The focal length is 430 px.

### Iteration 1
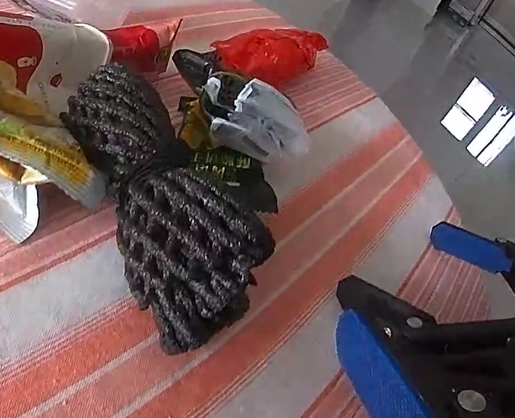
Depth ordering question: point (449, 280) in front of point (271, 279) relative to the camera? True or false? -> False
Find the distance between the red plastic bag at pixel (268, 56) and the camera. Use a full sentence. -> The red plastic bag at pixel (268, 56) lies at roughly 27.7 cm from the camera.
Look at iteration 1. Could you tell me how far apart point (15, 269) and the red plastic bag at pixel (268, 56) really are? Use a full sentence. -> The vector from point (15, 269) to the red plastic bag at pixel (268, 56) has a length of 21.0 cm.
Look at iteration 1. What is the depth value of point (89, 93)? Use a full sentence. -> Along the camera's viewing axis, point (89, 93) is 16.0 cm out.

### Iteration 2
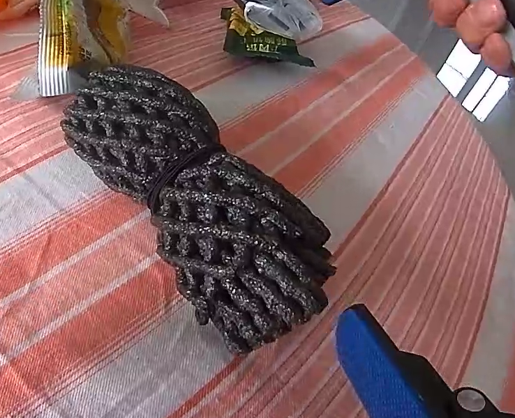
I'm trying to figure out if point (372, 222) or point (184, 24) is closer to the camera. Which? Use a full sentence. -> Between point (372, 222) and point (184, 24), the one closer to the camera is point (372, 222).
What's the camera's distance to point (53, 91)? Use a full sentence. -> The scene depth at point (53, 91) is 15.0 cm.
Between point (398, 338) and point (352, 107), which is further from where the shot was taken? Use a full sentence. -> Given point (352, 107) and point (398, 338), the farther one from the lens is point (352, 107).
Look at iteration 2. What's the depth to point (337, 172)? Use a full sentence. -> Seen from the camera, point (337, 172) lies at a depth of 22.3 cm.
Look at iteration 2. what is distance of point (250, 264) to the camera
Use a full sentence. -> The distance from the camera to point (250, 264) is 11.7 cm.

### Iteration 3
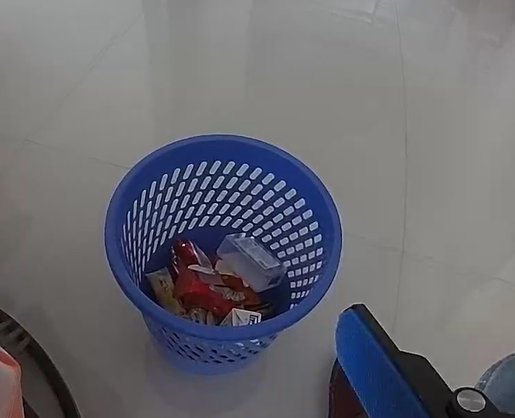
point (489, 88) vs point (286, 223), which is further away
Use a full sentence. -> Looking at point (489, 88) and point (286, 223), the one further back is point (489, 88).
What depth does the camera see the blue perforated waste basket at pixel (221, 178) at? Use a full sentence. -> The scene depth at the blue perforated waste basket at pixel (221, 178) is 56.0 cm.
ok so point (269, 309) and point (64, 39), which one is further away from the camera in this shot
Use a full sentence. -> Seen from the camera, of point (269, 309) and point (64, 39) the further one is point (64, 39).
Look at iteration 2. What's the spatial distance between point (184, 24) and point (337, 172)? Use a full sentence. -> The distance of point (184, 24) from point (337, 172) is about 14.8 cm.
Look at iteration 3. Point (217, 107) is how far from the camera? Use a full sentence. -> From the lens, point (217, 107) is about 92.6 cm away.
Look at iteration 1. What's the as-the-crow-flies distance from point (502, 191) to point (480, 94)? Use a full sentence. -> Point (502, 191) and point (480, 94) sit about 103.4 cm from each other.
